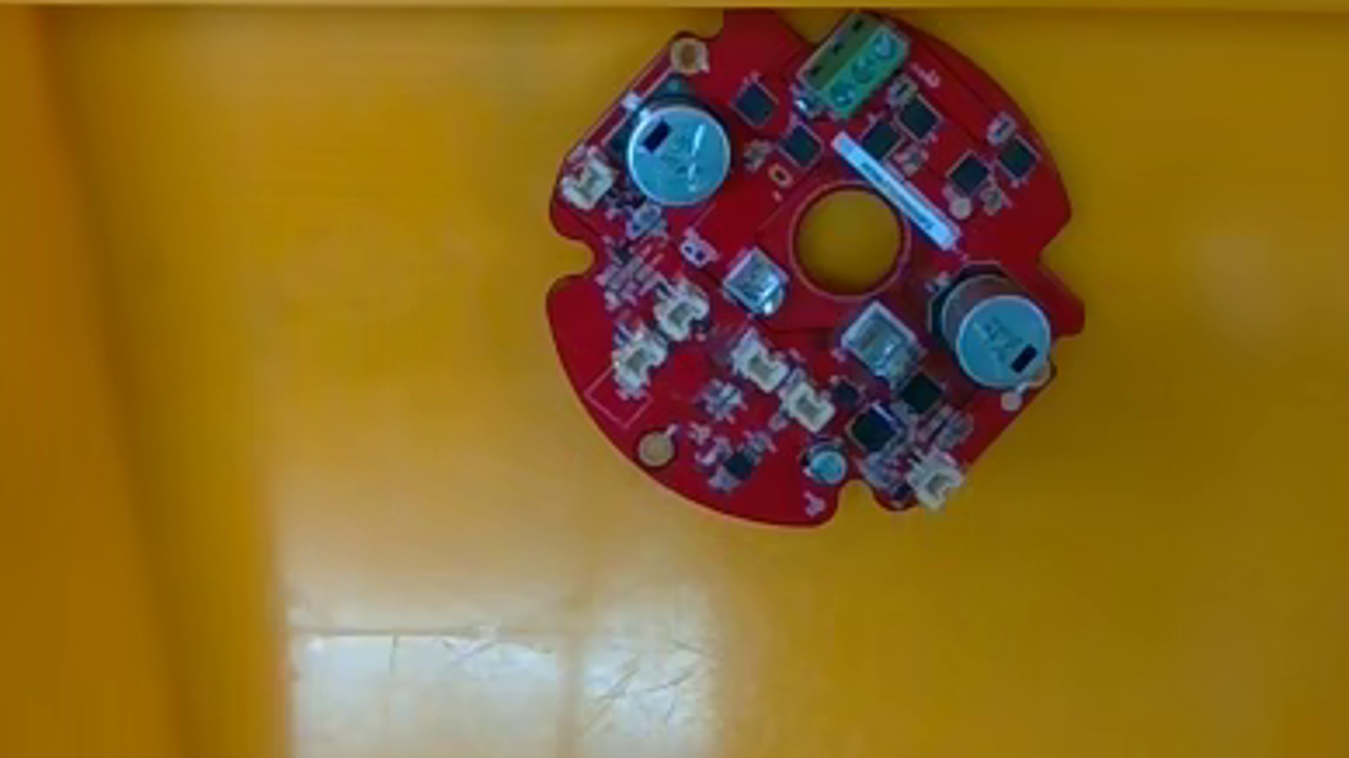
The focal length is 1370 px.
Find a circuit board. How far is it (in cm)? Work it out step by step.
Position in the image: (697, 325)
Edges: (638, 460), (982, 73)
Apparent span = √((982 - 638)² + (460 - 73)²) = 518 px
True span ≈ 9.1 cm
Distance from the camera = focal length · true span / apparent span = 1370 · 9.1 / 518 = 24.1 cm
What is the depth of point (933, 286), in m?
0.243
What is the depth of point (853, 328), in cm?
24.2
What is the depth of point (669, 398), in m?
0.240
